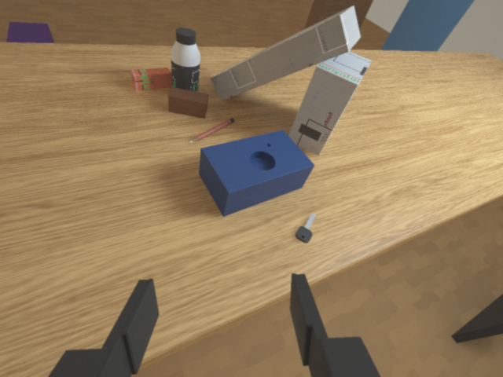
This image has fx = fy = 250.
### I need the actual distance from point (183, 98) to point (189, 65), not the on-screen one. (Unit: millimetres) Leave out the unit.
54

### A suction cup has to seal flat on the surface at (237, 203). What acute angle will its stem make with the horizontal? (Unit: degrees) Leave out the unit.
0

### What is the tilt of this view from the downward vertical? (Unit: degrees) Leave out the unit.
41

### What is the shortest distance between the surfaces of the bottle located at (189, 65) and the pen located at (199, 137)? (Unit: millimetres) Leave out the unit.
80

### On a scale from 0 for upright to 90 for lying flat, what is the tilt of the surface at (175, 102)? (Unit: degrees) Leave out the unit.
0

